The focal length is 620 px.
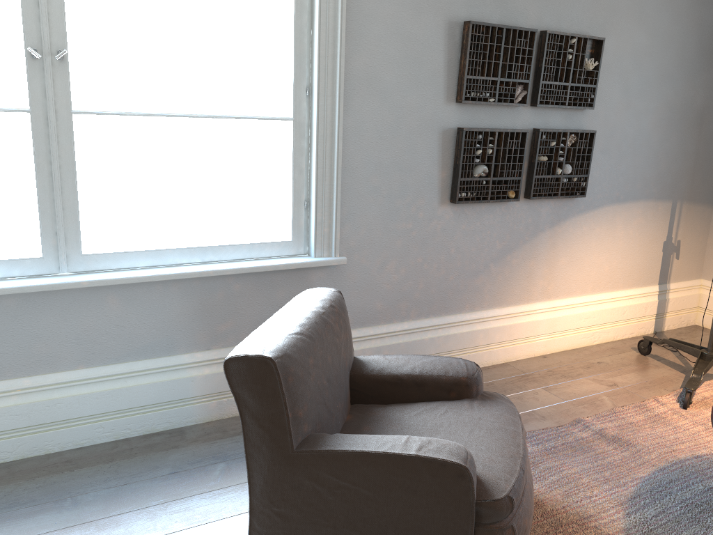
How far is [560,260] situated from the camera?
13.1 ft

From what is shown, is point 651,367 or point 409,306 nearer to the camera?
point 409,306

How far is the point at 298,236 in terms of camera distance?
123 inches

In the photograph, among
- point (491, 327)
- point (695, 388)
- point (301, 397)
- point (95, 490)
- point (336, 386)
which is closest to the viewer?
point (301, 397)

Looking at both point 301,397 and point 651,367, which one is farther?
point 651,367

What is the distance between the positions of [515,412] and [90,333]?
182 cm

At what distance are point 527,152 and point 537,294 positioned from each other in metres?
0.92

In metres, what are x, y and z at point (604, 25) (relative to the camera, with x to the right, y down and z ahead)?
(1.50, -1.44, 3.73)

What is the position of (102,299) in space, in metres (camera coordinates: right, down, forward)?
(-1.11, 0.16, 2.71)

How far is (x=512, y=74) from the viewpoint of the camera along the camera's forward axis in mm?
3405

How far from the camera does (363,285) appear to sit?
3.33 meters

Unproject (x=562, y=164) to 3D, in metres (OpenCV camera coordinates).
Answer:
(1.24, -0.60, 3.73)

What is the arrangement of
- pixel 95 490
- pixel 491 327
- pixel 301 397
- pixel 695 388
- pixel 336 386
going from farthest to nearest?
pixel 491 327 > pixel 695 388 > pixel 95 490 > pixel 336 386 > pixel 301 397

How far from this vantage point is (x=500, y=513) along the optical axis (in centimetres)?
177

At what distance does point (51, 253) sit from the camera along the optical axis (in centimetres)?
260

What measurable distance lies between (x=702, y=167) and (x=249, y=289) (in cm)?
346

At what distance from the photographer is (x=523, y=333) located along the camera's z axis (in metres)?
3.92

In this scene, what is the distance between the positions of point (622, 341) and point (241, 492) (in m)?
3.02

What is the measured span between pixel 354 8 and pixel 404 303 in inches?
61.7

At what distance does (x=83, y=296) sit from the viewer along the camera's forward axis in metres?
2.67

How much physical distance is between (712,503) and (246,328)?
215 cm

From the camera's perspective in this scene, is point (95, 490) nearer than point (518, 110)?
Yes

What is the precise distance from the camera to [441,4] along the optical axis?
3174 millimetres
